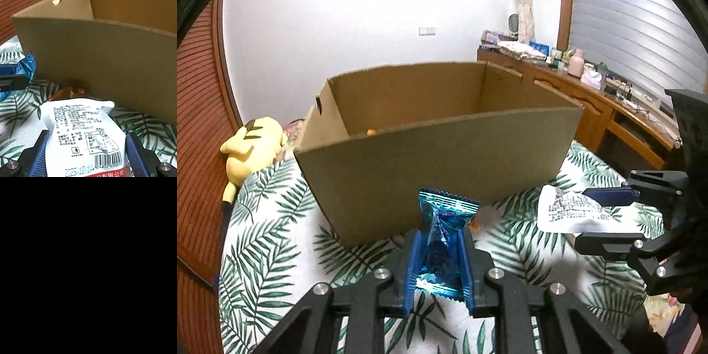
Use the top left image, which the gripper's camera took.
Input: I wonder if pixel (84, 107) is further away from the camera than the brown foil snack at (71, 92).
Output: No.
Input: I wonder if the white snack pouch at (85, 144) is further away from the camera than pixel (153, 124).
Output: No.
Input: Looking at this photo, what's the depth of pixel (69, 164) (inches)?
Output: That's 4 inches.
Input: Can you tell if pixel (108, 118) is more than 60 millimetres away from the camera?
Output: Yes.
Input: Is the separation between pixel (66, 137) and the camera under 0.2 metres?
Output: Yes.
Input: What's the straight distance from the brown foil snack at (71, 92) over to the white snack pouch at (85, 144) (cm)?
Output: 13 centimetres or so.
